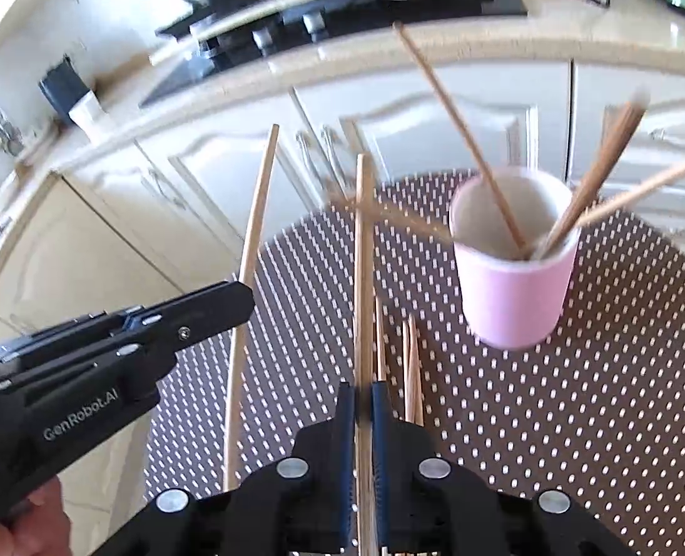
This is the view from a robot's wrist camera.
- depth at point (x=249, y=367) (cm): 35.3
- depth reading for the worktop located at (x=642, y=412) (cm): 20.8
- 3D dist the cup located at (x=514, y=293) to the worktop located at (x=642, y=412) (cm): 14.5
- nearer item, point (x=200, y=254) vs the cup located at (x=514, y=293): cup located at (x=514, y=293)
